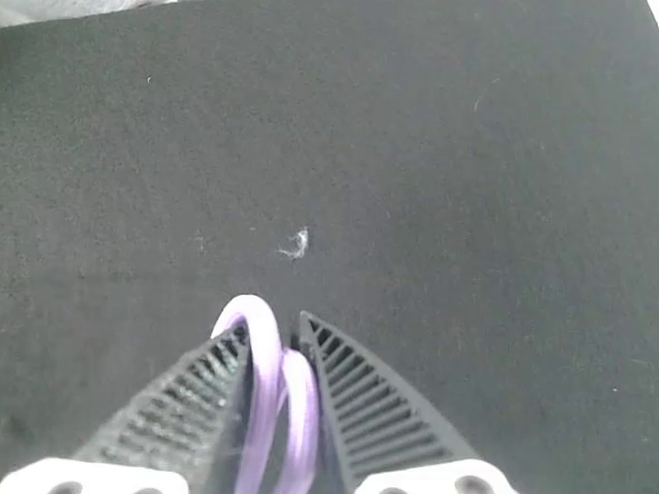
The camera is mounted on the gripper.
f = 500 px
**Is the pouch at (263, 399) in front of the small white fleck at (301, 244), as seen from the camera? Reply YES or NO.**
YES

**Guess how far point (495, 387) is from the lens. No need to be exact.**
That's 0.27 m.

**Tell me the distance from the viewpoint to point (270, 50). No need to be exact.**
That's 0.30 m.

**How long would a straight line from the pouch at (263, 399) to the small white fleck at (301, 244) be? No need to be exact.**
0.17 m

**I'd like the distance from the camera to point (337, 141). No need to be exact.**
0.29 m or so.

